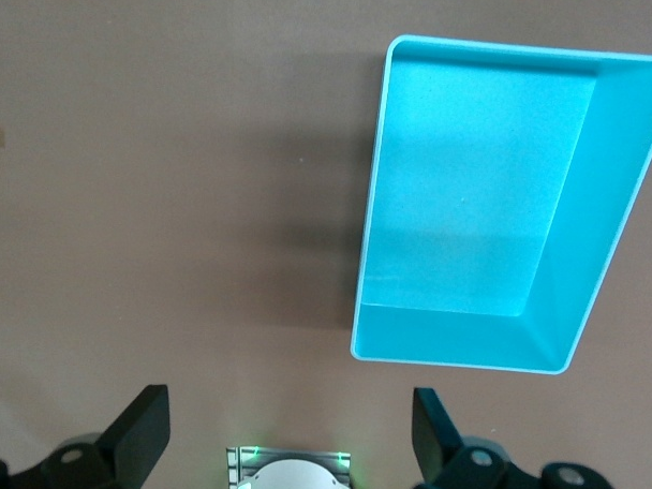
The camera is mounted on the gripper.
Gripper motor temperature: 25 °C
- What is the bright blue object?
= A plastic bin
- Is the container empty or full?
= Empty
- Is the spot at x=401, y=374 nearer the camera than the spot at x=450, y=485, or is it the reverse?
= spot at x=450, y=485
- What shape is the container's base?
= Its base is roughly rectangular.
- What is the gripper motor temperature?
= 25 °C
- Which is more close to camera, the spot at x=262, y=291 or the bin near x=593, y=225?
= bin near x=593, y=225
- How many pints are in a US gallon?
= There are 8 pints in a US gallon.
